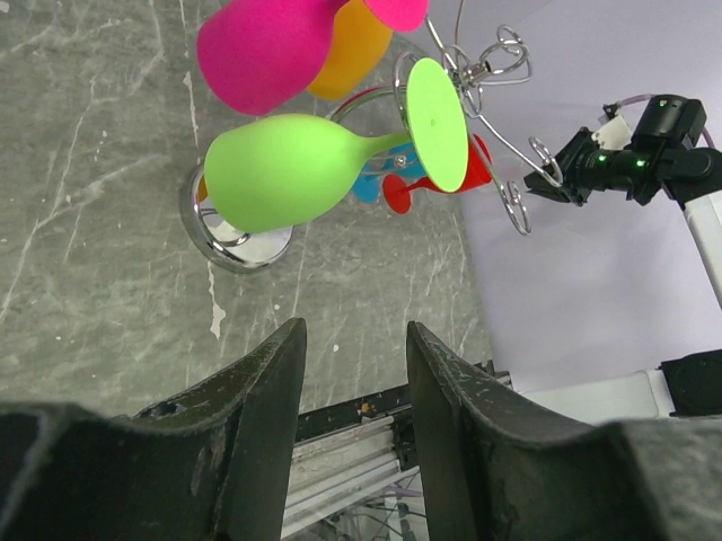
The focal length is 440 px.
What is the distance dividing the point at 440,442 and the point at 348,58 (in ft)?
1.27

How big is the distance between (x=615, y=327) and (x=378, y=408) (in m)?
0.46

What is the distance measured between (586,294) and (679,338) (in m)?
0.16

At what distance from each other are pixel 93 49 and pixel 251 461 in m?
0.53

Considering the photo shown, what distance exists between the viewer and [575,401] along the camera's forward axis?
1.811ft

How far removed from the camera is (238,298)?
1.682ft

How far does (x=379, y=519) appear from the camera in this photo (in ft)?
2.11

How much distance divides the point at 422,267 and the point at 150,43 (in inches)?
20.61

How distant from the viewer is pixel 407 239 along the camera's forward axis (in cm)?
78.1

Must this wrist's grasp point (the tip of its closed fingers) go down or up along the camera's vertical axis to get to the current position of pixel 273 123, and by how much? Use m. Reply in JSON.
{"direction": "up", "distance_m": 0.118}

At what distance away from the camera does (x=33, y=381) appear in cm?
35.8

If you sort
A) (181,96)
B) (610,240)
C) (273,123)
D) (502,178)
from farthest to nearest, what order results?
1. (502,178)
2. (610,240)
3. (181,96)
4. (273,123)

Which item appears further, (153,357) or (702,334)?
(702,334)

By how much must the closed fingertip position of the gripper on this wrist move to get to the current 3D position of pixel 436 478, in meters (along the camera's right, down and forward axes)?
(0.014, 0.022, -0.063)

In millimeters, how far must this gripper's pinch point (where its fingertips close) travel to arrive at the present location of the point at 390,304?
559

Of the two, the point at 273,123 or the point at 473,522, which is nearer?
the point at 473,522

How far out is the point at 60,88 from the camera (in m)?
0.42

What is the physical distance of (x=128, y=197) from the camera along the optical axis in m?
0.45

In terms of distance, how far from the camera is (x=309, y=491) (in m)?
0.52

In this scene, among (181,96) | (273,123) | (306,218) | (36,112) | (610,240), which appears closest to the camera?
(273,123)

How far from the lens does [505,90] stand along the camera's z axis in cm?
92.8

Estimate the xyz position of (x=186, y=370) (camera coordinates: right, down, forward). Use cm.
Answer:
(-17.8, 9.9, 45.0)

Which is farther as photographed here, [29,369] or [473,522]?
[29,369]

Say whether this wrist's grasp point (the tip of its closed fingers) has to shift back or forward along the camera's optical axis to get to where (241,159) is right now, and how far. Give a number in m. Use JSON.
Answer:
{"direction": "forward", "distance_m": 0.141}

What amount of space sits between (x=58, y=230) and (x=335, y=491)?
0.42 meters

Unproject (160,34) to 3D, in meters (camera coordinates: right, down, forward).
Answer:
(-0.237, -0.285, 0.518)

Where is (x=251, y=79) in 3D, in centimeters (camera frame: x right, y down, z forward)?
(-8.1, -14.4, 32.6)
